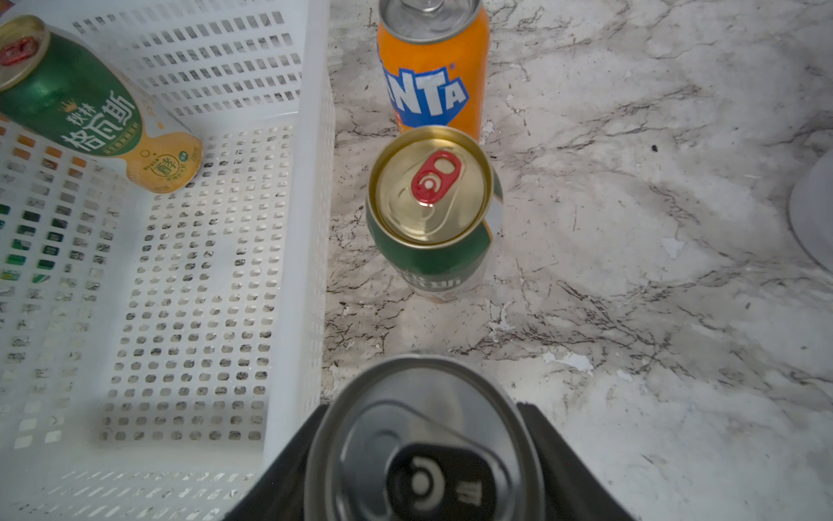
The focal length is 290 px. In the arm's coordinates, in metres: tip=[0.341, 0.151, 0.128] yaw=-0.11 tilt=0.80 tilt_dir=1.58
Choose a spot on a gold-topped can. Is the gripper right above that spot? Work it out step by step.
Gold-topped can: at (435, 194)
Going straight down, the gripper lands at: (440, 393)
Error right in the image ≈ 0.005 m
Error up in the image ≈ 0.081 m
Image right, in the arm's axes = (cos(yaw), sin(yaw)) = (cos(-0.11), sin(-0.11)) = (0.994, -0.110)
Image up, in the arm's axes = (-sin(yaw), cos(yaw)) = (0.110, 0.994)
Move = error right · image right + error up · image up = 0.005 · (0.994, -0.110) + 0.081 · (0.110, 0.994) = (0.014, 0.080) m
New position = tip + move = (0.341, 0.151) + (0.014, 0.080) = (0.355, 0.231) m
Distance to move = √(0.014² + 0.080²) = 0.081 m
Lined up (within 0.02 m)? 0.081 ≥ 0.02, so no
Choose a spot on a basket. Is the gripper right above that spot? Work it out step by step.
Basket: at (163, 295)
Going straight down, the gripper lands at: (440, 393)
Error right in the image ≈ -0.238 m
Error up in the image ≈ 0.068 m
Image right, in the arm's axes = (cos(yaw), sin(yaw)) = (cos(-0.11), sin(-0.11)) = (0.994, -0.110)
Image up, in the arm's axes = (-sin(yaw), cos(yaw)) = (0.110, 0.994)
Move = error right · image right + error up · image up = -0.238 · (0.994, -0.110) + 0.068 · (0.110, 0.994) = (-0.229, 0.094) m
New position = tip + move = (0.341, 0.151) + (-0.229, 0.094) = (0.112, 0.245) m
Distance to move = √((-0.229)² + 0.094²) = 0.248 m
Lined up (within 0.02 m)? 0.248 ≥ 0.02, so no
